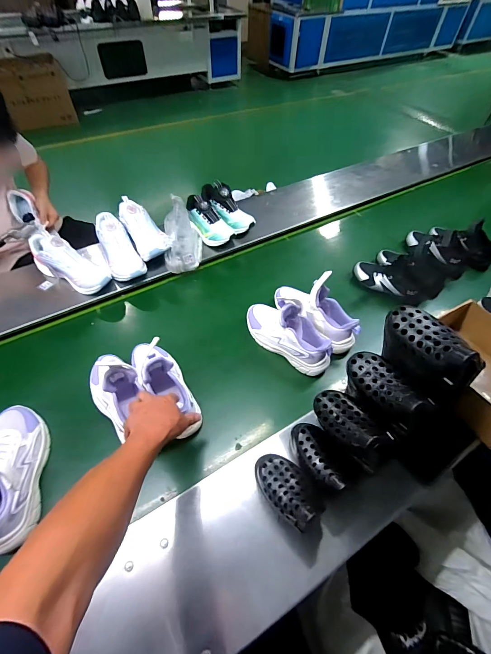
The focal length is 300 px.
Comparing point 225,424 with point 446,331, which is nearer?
point 446,331

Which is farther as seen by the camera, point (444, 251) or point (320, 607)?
point (444, 251)

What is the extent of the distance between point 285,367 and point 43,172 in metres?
1.132

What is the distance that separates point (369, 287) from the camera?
889mm

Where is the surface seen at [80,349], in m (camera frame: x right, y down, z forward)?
(-0.440, 0.060, 0.790)

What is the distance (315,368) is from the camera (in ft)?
2.330

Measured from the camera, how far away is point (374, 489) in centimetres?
57.7

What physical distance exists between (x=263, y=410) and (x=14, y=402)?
0.611 meters

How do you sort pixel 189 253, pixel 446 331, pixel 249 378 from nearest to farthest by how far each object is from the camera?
pixel 446 331, pixel 249 378, pixel 189 253

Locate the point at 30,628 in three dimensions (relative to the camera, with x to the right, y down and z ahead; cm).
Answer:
(-15.2, 21.2, 20.9)

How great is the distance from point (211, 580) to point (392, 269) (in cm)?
84.3

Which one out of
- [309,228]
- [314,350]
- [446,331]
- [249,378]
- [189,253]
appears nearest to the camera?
[446,331]

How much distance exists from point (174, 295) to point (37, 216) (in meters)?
0.580

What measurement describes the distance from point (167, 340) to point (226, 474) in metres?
0.392

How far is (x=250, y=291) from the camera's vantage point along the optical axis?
36.18 inches

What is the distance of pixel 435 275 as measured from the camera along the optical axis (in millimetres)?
852

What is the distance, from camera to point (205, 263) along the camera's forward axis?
950 millimetres

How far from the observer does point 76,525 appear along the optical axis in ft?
0.903

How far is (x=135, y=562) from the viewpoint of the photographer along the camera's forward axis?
1.629 feet

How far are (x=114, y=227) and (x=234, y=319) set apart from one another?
429 millimetres

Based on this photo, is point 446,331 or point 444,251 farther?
point 444,251

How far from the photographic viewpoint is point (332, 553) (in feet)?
1.673

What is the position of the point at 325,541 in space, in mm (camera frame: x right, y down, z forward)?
(141, 380, 526)
